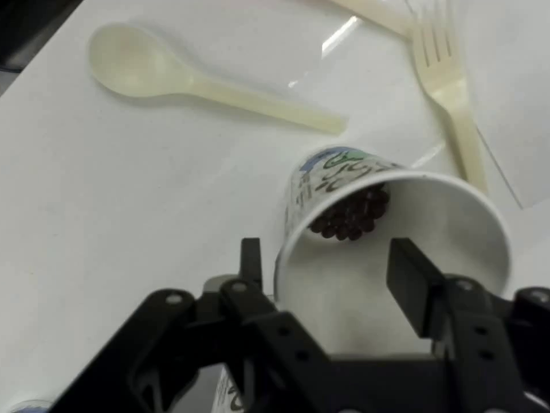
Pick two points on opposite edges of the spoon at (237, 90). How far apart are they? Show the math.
Physical span ~ 15.1 cm
Edge pixels: (88, 49), (345, 121)
Span in pixels = sqrt((345 - 88)**2 + (121 - 49)**2) = 267 px
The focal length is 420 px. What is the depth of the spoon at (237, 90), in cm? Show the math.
Distance = focal length * physical span / span in pixels = 420 * 15.1 / 267 = 23.8 cm
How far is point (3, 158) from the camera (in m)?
0.25
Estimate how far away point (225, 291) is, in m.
0.12
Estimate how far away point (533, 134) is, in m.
0.26
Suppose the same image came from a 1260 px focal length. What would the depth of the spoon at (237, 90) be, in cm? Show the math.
Distance = focal length * physical span / span in pixels = 1260 * 15.1 / 267 = 71.3 cm
